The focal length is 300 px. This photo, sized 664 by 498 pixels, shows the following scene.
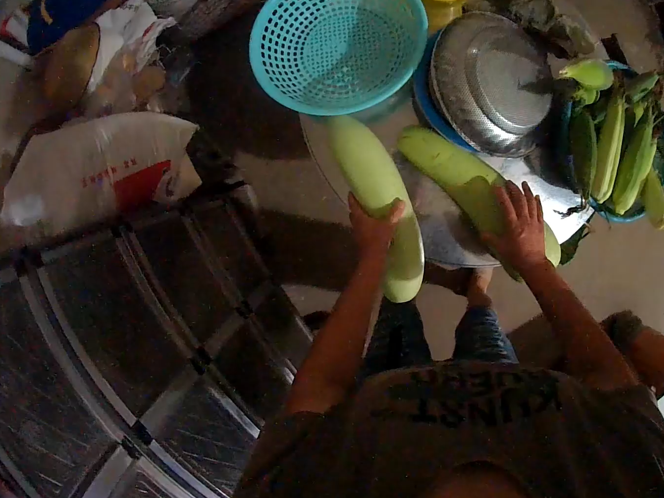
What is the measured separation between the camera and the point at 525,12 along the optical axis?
39.2 cm

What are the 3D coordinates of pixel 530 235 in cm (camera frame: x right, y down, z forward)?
(32.3, -2.0, 42.1)

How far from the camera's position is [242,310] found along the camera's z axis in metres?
0.894

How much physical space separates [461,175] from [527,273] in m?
0.208

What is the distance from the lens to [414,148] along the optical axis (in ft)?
1.645

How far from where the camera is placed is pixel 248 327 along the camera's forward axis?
2.847 ft

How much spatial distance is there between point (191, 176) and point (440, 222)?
28.45 inches

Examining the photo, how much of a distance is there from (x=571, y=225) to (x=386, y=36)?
23.64 inches

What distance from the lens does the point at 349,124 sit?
499 mm

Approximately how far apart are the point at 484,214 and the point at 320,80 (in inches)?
16.86

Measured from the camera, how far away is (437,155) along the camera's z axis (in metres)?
0.491

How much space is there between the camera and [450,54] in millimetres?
387

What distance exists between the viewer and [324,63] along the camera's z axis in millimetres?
552

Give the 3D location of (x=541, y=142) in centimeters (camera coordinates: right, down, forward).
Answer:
(42.5, -22.3, 49.0)

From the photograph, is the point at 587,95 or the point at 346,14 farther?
the point at 346,14

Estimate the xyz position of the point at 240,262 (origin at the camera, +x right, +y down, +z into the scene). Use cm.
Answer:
(-32.0, 4.9, 102.0)

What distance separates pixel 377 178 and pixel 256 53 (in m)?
0.348

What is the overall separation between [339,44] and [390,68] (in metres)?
0.126

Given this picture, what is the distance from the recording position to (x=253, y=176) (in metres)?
1.303
